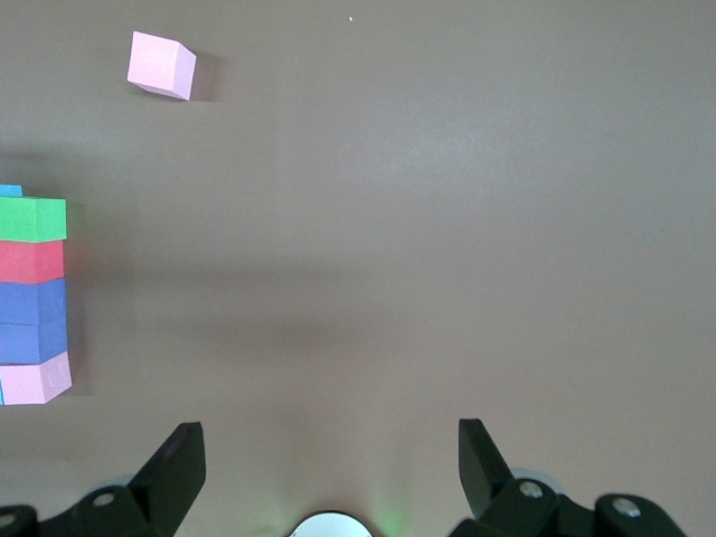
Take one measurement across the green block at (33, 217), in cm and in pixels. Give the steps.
Actual size ≈ 6.0 cm
Opposite edges: (33, 198), (33, 242)
Size in pixels = 242 − 198 = 44 px
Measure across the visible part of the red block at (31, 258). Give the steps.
Actual size ≈ 5.7 cm
Opposite edges: (31, 243), (31, 283)
Size in pixels = 283 − 243 = 40 px
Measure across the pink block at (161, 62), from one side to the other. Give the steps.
Actual size ≈ 6.7 cm
Opposite edges: (155, 92), (167, 39)
Size in pixels = √((167 − 155)² + (92 − 39)²) = 54 px
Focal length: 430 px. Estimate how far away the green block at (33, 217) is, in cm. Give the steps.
Distance from the camera = focal length × actual size ÷ size in pixels = 430 × 6.0 ÷ 44 = 58.6 cm
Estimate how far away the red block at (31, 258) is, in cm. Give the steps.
Distance from the camera = focal length × actual size ÷ size in pixels = 430 × 5.7 ÷ 40 = 61.3 cm
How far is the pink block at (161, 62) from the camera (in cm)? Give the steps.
Distance from the camera = focal length × actual size ÷ size in pixels = 430 × 6.7 ÷ 54 = 53.4 cm
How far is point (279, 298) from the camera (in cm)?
66.8
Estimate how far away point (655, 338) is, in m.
0.670
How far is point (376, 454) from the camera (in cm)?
71.0
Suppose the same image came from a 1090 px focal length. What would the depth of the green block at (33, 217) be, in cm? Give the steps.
Distance from the camera = focal length × actual size ÷ size in pixels = 1090 × 6.0 ÷ 44 = 148.6 cm
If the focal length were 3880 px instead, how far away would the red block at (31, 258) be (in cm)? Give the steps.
Distance from the camera = focal length × actual size ÷ size in pixels = 3880 × 5.7 ÷ 40 = 552.9 cm
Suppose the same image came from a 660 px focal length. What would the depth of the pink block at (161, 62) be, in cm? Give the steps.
Distance from the camera = focal length × actual size ÷ size in pixels = 660 × 6.7 ÷ 54 = 81.9 cm
